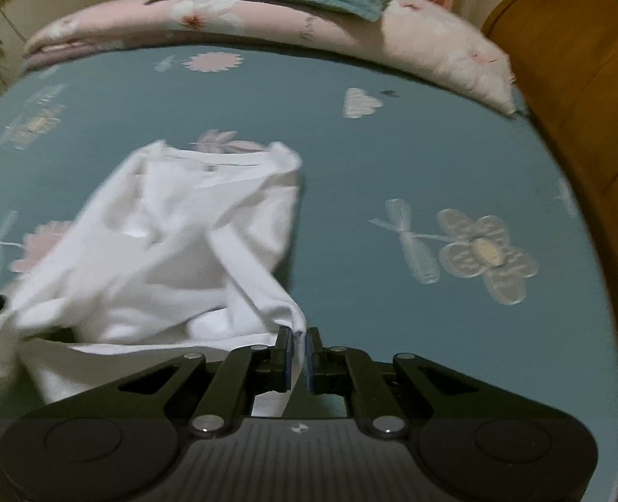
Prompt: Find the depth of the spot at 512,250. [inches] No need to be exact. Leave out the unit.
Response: 15

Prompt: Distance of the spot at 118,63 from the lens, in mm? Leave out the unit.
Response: 652

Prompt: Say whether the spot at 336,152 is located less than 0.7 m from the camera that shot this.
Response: yes

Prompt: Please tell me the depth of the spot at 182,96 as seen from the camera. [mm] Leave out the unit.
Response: 521

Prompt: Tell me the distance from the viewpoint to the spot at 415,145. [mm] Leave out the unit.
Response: 487

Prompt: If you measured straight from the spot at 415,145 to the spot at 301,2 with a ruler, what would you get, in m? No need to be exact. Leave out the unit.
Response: 0.50

